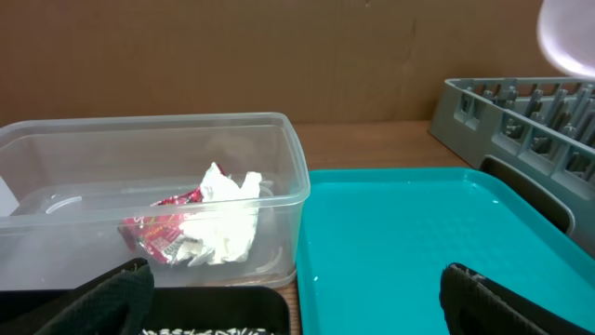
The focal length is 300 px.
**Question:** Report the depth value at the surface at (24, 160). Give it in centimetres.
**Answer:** 33.6 cm.

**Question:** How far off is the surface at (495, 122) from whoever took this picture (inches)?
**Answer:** 17.6 in.

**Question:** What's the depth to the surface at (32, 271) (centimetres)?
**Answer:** 22.1 cm.

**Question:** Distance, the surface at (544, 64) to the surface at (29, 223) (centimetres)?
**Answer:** 85.3 cm.

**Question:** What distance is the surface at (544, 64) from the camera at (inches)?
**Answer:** 24.6 in.

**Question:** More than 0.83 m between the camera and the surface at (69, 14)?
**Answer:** No.

